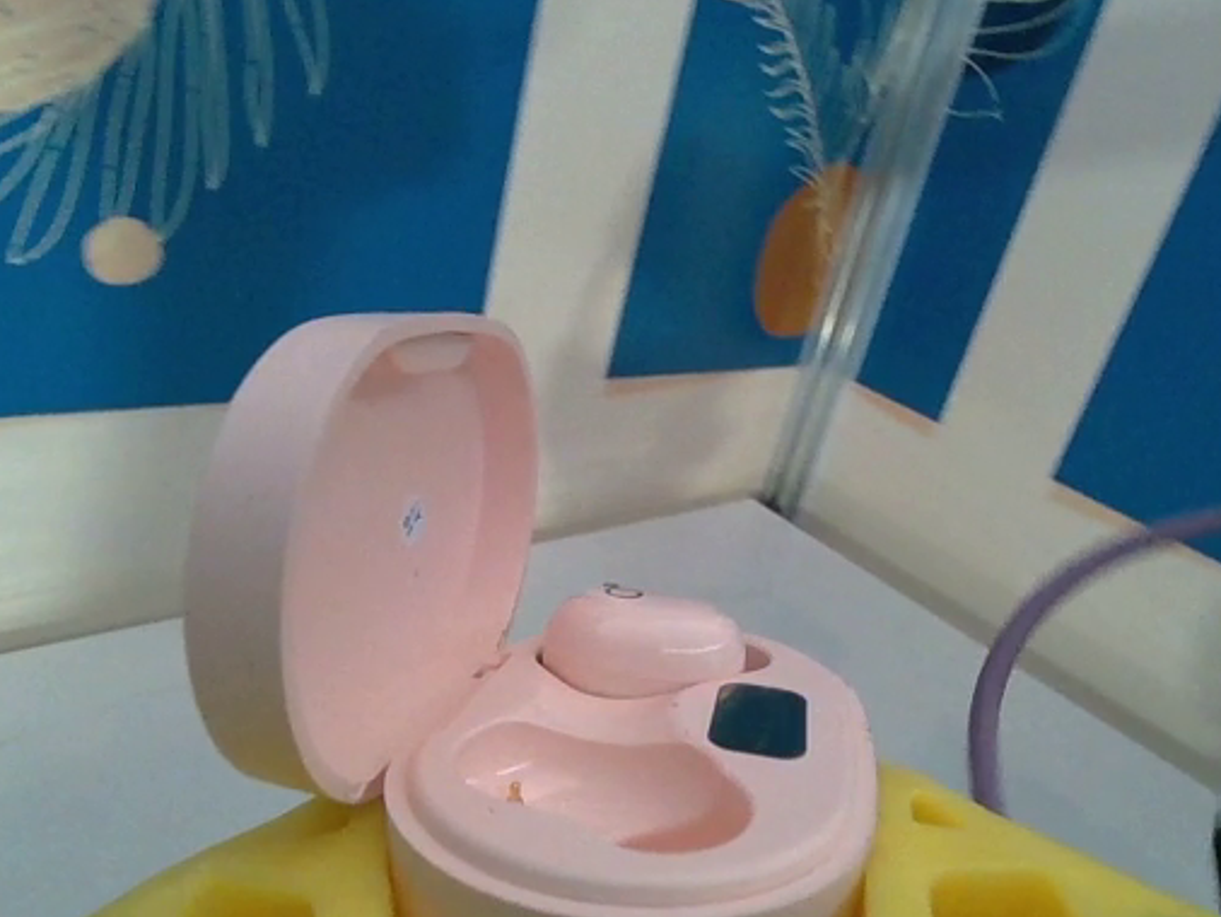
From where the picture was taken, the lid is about 8.2 cm away.
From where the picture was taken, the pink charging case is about 6.2 cm away.
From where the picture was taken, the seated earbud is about 9.3 cm away.
